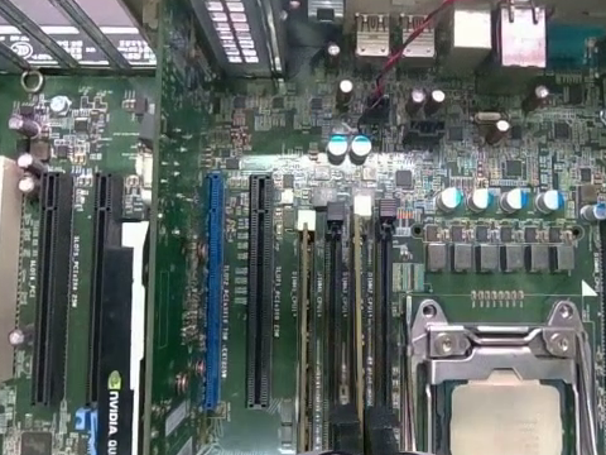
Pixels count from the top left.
range to the CPU socket at (503,406): 18.7 centimeters
camera range to the spot at (212,446): 19.6 centimeters
the spot at (467,269) distance from lens: 19.7 centimeters
the spot at (361,338) camera range: 19.6 centimeters
true distance the spot at (467,269) to the CPU socket at (503,406): 5.4 centimeters
the spot at (82,350) camera distance: 20.1 centimeters
